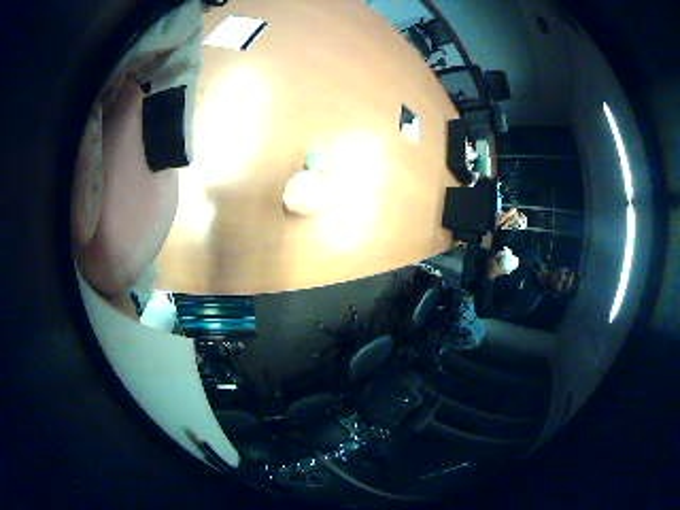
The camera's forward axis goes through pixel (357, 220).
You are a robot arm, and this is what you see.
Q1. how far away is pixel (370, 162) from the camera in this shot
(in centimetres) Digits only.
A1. 54

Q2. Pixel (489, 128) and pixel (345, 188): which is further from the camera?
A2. pixel (489, 128)

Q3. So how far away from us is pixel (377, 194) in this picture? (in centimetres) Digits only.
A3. 58

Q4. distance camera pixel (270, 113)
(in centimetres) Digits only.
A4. 31

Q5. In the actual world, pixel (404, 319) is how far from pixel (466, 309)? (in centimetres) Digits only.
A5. 100

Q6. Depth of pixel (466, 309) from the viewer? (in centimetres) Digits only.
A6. 150

